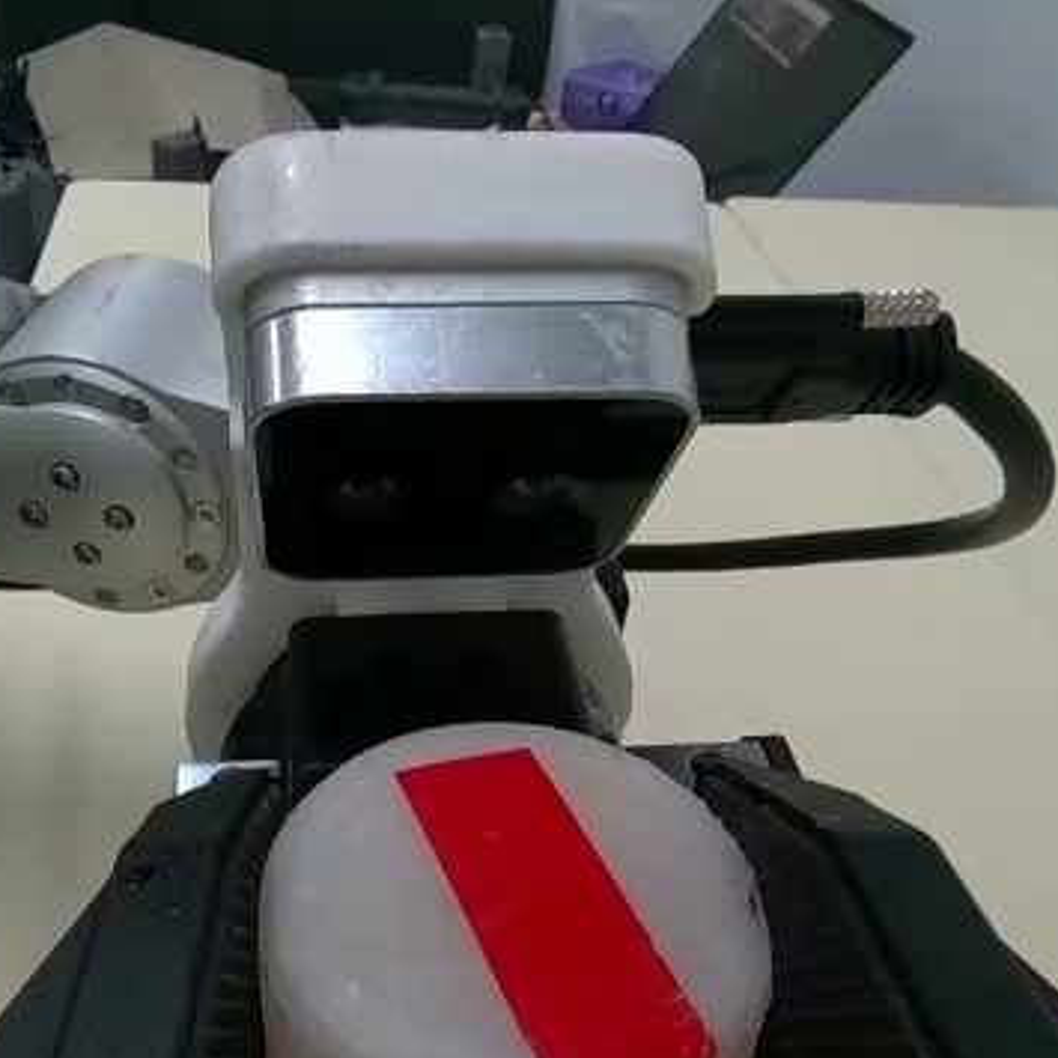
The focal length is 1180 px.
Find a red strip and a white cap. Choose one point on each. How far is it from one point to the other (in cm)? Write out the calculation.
Red strip: at (609, 1023), depth: about 7.4 cm
White cap: at (517, 949), depth: about 7.8 cm
Offset across the image: about 0.7 cm
Depth offset = 7.8 - 7.4 = 0.4 cm
Straight-line distance = sqrt(offset across the image^2 + depth offset^2) = sqrt(0.7^2 + 0.4^2) = 0.8 cm
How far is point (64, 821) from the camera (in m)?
0.308
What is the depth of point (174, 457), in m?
0.205
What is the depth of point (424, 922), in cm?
8.0
